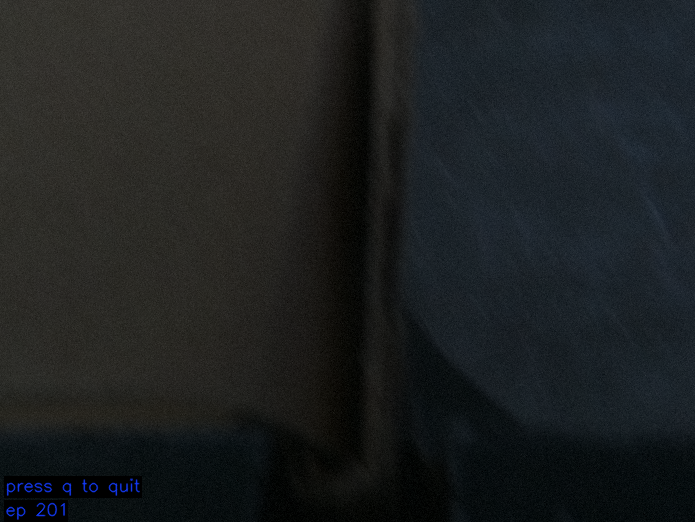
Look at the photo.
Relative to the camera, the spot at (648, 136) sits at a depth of 25.6 cm.
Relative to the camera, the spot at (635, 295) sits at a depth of 23.1 cm.
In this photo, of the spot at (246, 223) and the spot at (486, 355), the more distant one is the spot at (486, 355).
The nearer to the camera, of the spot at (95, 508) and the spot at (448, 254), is the spot at (95, 508).
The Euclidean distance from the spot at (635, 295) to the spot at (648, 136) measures 7.2 cm.
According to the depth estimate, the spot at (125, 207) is 6.6 cm from the camera.
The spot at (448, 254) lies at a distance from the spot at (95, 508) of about 21.8 cm.
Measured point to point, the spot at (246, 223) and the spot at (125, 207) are 1.3 cm apart.
